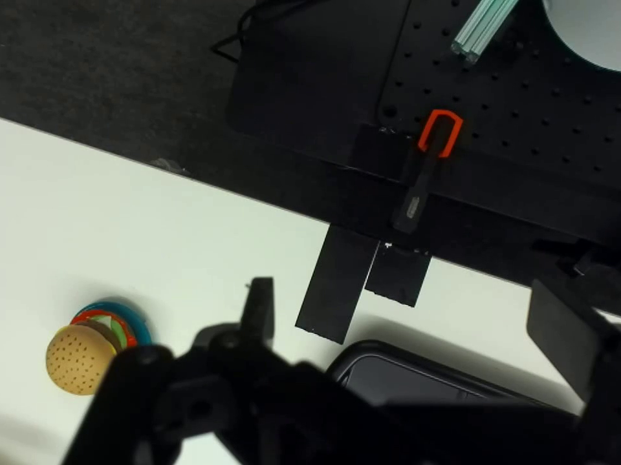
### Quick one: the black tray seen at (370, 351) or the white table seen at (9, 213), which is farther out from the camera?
white table

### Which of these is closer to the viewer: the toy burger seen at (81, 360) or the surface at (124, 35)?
toy burger seen at (81, 360)

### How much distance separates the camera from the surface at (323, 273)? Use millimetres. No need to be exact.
472

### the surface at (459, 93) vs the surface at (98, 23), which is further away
surface at (98, 23)

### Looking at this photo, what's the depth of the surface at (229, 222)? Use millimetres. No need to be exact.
484

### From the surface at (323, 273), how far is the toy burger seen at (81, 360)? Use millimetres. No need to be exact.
243

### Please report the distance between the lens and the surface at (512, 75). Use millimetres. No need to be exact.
415

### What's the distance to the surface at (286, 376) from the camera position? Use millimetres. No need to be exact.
95

